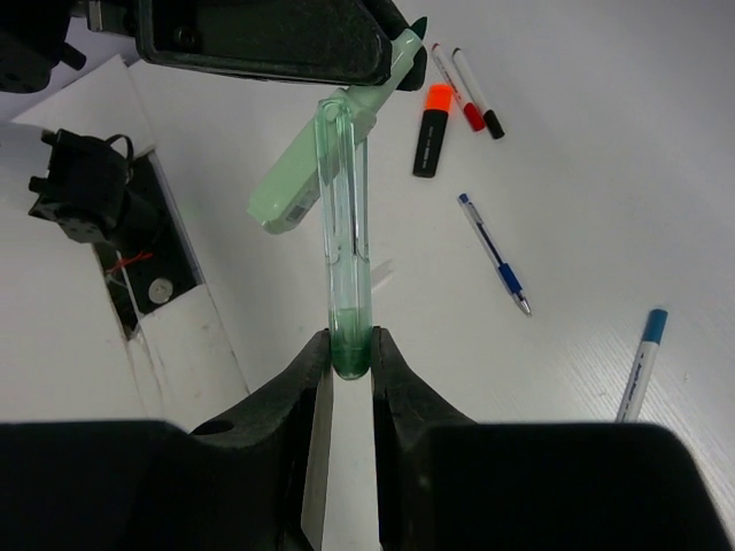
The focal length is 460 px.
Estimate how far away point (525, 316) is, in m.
0.41
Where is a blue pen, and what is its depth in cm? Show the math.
Location: (509, 278)
Endpoints: (462, 193), (530, 316)
Size in the image = √((530 − 462)² + (316 − 193)²) = 141 px
True size ≈ 13.7 cm
Distance = focal length × true size ÷ size in the image = 460 × 13.7 ÷ 141 = 44.7 cm
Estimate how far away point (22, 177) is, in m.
0.37
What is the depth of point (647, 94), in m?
0.44
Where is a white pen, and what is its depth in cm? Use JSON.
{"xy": [641, 370], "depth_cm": 37.0}
